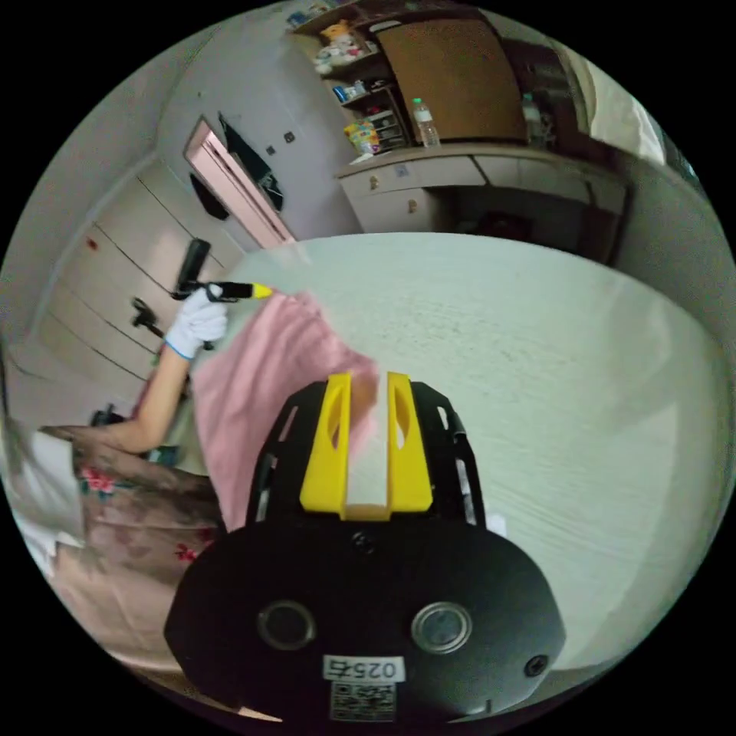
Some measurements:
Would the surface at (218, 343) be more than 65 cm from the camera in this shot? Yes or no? no
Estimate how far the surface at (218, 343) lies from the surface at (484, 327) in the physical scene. 58.4 cm
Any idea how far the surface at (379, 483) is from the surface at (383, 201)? 130.3 cm
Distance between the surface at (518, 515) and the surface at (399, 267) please 36.8 cm
